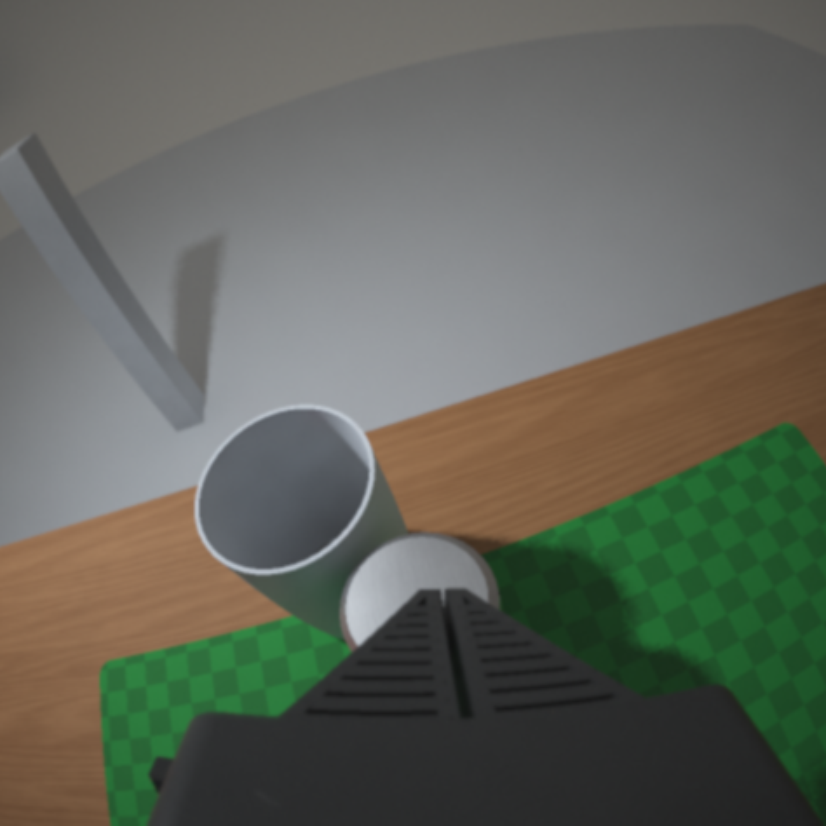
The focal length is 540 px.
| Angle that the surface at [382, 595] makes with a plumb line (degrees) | 90 |
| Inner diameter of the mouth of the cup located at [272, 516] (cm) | 8.9 |
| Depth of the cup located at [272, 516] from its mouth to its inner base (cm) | 12.8 |
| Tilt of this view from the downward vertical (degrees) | 40 |
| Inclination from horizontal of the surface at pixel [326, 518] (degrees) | 85 |
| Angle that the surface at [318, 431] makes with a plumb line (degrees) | 0 |
